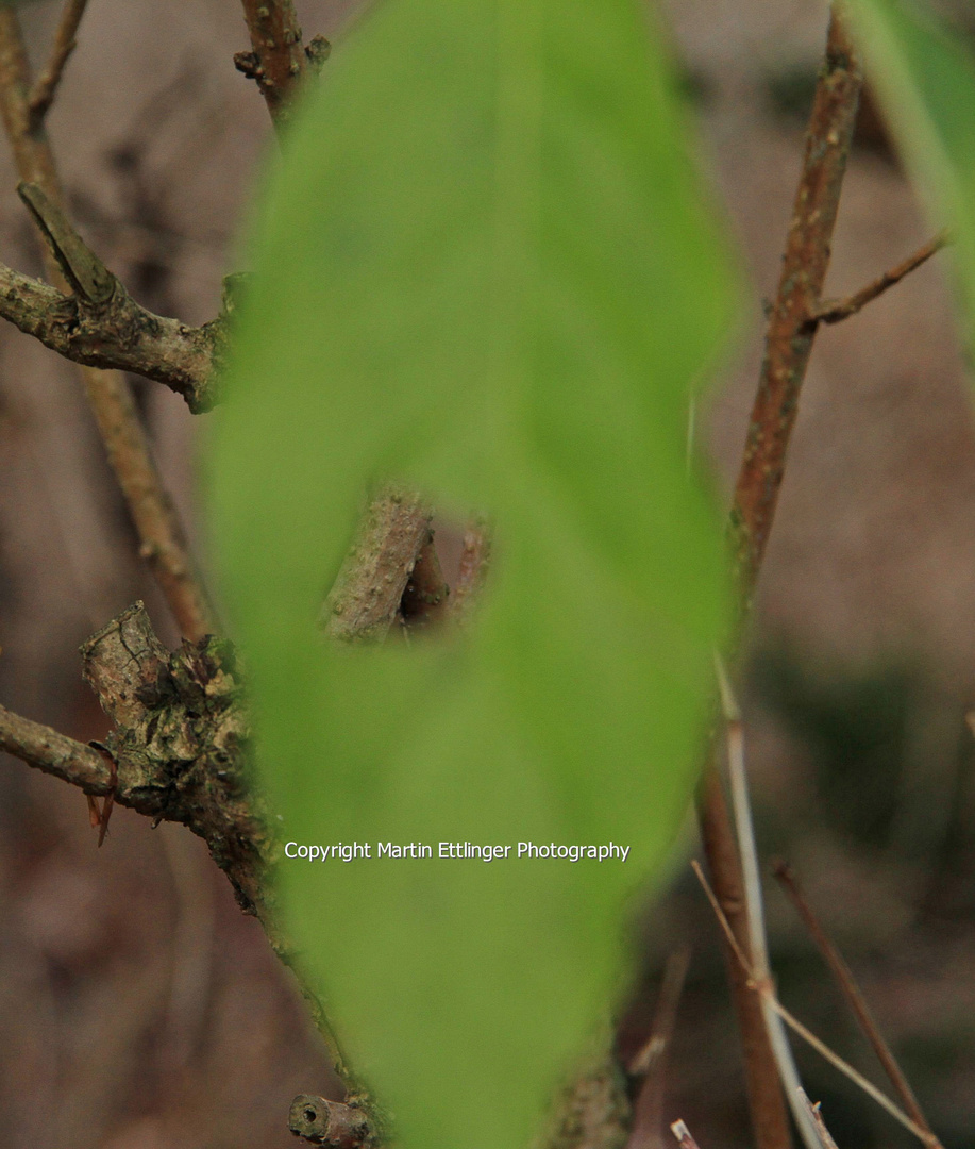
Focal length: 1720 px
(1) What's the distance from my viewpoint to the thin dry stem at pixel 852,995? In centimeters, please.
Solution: 41.9
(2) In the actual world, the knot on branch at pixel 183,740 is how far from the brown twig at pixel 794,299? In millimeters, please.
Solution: 188
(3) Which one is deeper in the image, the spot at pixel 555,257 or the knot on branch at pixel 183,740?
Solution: knot on branch at pixel 183,740
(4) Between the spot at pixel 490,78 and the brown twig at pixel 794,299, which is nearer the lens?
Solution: spot at pixel 490,78
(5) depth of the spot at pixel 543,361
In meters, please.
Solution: 0.184
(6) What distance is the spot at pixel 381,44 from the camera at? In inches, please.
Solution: 7.4
